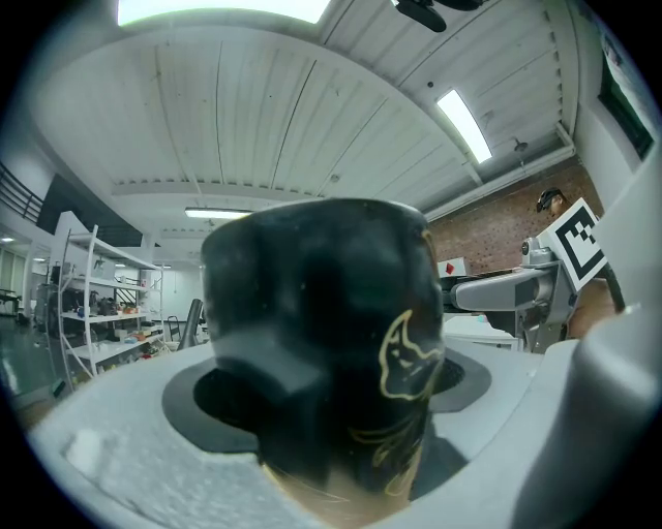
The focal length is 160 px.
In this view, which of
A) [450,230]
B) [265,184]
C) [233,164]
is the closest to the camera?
[233,164]

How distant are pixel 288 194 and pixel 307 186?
0.327 meters

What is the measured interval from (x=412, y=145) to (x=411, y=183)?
0.834 m

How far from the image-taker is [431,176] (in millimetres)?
2053

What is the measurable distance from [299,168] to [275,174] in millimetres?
335

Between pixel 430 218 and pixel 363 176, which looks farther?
pixel 430 218

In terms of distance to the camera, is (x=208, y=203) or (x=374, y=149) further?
(x=208, y=203)

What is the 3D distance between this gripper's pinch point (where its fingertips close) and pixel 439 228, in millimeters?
3643

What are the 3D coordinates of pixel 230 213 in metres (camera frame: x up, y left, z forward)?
(0.700, 1.481, 1.956)

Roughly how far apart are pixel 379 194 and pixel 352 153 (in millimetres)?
1106

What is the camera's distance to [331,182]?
2183mm

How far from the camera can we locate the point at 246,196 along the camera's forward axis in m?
1.929

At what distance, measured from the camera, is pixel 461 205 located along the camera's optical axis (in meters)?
2.303

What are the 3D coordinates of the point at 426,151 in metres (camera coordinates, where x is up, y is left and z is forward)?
(1.423, -1.201, 1.575)

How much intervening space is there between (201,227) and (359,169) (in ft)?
11.230

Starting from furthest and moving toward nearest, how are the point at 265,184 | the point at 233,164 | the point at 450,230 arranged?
the point at 450,230 > the point at 265,184 > the point at 233,164

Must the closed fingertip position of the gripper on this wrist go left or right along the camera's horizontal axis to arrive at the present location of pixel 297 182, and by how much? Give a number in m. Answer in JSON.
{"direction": "left", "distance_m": 0.526}

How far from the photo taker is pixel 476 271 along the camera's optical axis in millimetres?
2222

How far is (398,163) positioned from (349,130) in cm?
88.2

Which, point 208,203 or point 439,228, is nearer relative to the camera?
point 208,203

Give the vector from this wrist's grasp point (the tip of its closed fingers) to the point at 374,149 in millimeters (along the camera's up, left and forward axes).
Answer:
(1411, -495, 1494)

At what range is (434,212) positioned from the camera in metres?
2.672

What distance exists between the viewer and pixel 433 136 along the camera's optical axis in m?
1.333

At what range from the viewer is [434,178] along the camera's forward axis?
209.3 cm

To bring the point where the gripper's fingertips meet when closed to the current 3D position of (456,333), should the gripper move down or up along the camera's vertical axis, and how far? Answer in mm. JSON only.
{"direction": "down", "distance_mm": 572}

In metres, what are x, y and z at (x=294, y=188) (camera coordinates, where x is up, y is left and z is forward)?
(1.127, 0.594, 2.225)

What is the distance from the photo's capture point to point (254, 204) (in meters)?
2.443
